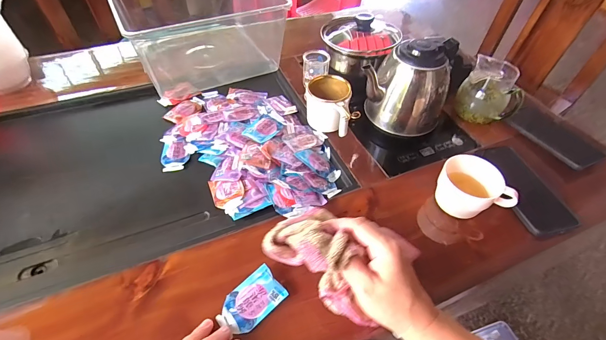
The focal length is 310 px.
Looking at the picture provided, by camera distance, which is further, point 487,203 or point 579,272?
point 579,272

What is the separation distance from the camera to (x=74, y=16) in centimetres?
104.5

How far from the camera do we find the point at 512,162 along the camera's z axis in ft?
1.753

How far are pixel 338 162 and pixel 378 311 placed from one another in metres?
0.270

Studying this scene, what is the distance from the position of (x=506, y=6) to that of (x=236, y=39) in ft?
3.605

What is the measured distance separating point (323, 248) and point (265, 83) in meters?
0.459

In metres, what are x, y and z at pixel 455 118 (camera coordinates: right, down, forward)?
(0.300, -0.101, 0.613)

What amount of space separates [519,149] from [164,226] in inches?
24.28

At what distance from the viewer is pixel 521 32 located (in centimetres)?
122.4

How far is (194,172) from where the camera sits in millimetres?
511

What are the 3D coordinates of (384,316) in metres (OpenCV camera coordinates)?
(0.078, 0.140, 0.300)

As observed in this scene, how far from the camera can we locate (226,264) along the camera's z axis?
0.399 m

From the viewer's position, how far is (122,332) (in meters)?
0.344

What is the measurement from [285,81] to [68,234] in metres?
0.467

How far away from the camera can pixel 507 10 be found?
121.5 centimetres

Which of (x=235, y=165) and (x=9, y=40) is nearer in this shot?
(x=235, y=165)

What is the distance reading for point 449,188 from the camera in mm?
438

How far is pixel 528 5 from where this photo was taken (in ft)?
3.824

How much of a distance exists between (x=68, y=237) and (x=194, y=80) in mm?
372

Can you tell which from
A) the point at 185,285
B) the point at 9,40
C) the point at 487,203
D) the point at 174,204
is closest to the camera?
the point at 185,285

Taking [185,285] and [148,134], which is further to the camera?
[148,134]

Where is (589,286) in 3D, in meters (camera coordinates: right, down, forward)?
(1.054, 0.429, 1.151)

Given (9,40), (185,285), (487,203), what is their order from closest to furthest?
(185,285) < (487,203) < (9,40)
